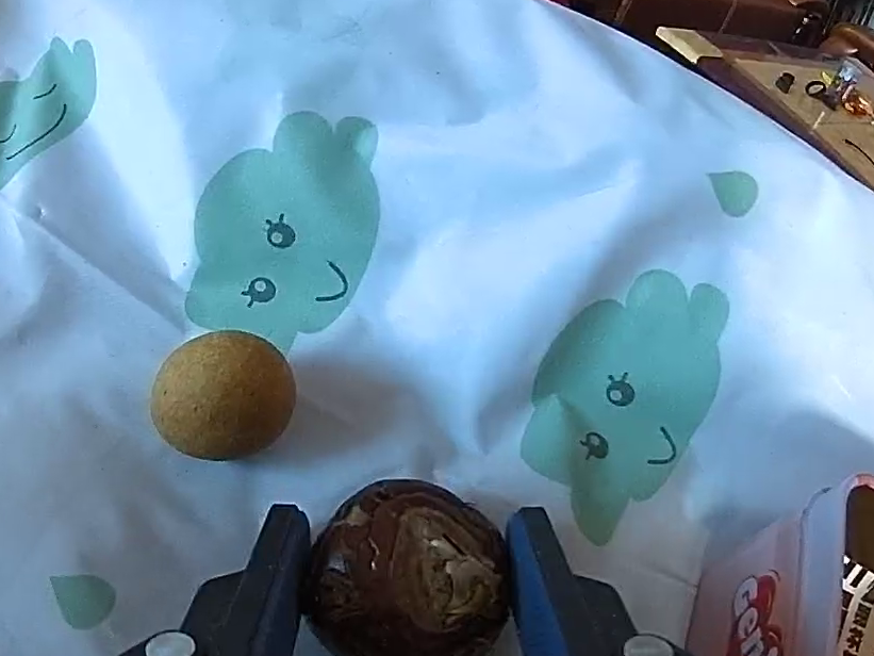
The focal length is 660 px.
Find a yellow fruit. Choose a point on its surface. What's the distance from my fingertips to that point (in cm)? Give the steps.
Where the fingertips would meet: pixel (408, 537), depth ≈ 12.9 cm
Yellow fruit: pixel (221, 395), depth ≈ 12.3 cm
Forward = object depth − fingertip depth = 12.3 − 12.9 = -0.6 cm
Right of the fingertips ≈ -3.6 cm
Down from the fingertips ≈ -2.9 cm
Distance = √(forward² + right² + down²) = √((-0.6)² + (-3.6)² + (-2.9)²) = 4.7 cm
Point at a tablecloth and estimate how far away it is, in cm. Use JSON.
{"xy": [501, 135], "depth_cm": 14.8}
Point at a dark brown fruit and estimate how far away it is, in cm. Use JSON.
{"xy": [409, 594], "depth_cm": 10.5}
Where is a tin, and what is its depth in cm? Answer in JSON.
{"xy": [778, 594], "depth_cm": 10.5}
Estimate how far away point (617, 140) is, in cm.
14.2
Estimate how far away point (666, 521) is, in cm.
14.6
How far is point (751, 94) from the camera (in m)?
1.204
